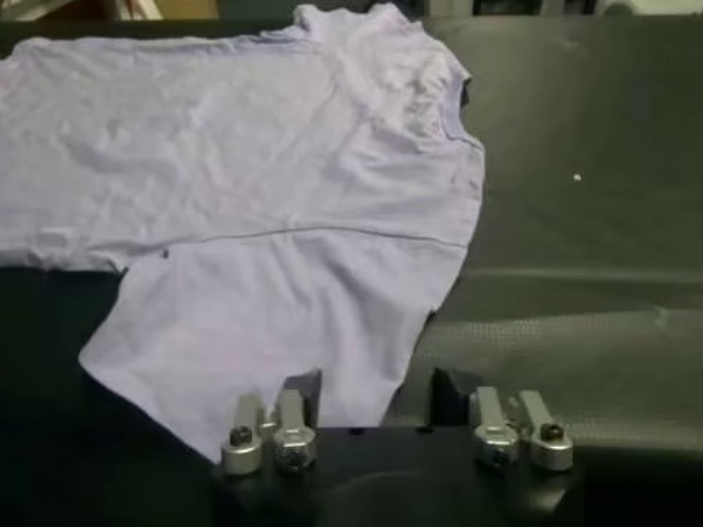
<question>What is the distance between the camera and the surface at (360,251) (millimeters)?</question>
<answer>Close to 304 mm.</answer>
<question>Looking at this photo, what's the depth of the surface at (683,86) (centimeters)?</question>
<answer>Depth: 44.0 cm.</answer>
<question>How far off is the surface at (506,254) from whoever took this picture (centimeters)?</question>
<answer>The camera is 29.5 cm from the surface at (506,254).</answer>
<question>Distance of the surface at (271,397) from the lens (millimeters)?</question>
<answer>Close to 238 mm.</answer>
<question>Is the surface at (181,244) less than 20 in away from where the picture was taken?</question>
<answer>Yep.</answer>
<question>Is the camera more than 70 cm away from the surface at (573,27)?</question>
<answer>Nope.</answer>
